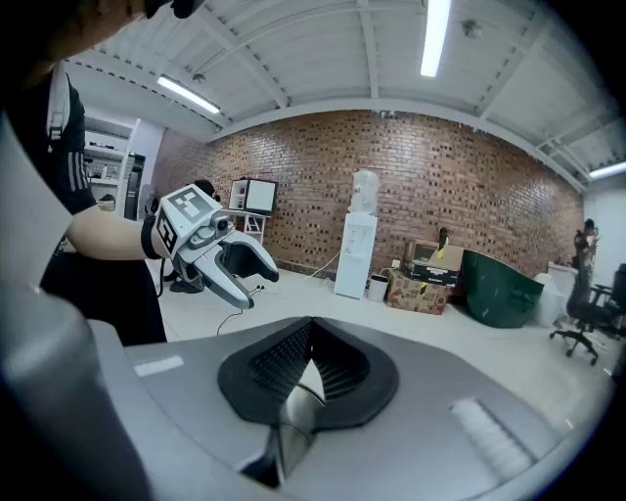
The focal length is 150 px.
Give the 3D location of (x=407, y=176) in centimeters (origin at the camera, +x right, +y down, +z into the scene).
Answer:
(111.7, -81.8, 148.5)

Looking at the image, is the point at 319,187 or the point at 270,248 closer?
the point at 319,187

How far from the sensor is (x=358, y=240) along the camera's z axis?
4.506ft

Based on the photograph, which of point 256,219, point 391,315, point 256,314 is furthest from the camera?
point 256,219

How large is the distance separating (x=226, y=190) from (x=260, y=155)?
93.6 centimetres

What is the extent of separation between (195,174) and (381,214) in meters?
4.018

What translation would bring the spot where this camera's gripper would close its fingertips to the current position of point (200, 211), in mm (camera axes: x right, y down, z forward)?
(-150, -100, 67)

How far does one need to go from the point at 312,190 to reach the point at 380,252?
117.5cm

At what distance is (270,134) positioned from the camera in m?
2.045

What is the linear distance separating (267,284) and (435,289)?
1.694m

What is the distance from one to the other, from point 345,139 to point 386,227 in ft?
4.158

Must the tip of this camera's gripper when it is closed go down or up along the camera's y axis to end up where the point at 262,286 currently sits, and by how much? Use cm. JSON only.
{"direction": "down", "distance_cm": 34.1}

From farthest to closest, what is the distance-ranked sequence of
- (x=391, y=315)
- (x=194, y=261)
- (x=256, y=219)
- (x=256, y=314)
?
(x=256, y=219), (x=391, y=315), (x=256, y=314), (x=194, y=261)

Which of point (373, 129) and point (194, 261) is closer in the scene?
point (194, 261)

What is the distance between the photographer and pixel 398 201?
1.551m

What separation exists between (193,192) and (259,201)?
6.040 ft

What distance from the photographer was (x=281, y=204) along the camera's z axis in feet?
6.804

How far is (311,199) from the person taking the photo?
191.2 centimetres

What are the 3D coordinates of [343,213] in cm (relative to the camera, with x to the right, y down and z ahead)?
(38.0, -39.5, 178.9)

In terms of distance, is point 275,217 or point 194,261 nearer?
point 194,261

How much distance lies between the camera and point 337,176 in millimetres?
1768

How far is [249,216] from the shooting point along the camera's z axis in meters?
1.909

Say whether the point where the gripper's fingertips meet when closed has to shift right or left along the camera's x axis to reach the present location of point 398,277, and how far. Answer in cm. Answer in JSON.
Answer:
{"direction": "right", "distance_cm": 83.8}

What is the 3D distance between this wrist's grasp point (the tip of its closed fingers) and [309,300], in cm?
126.3

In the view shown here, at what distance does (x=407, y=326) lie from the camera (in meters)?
0.968

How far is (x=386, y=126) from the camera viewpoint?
1.492m

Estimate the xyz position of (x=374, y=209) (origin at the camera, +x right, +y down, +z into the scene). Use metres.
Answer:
(0.620, -0.363, 1.417)
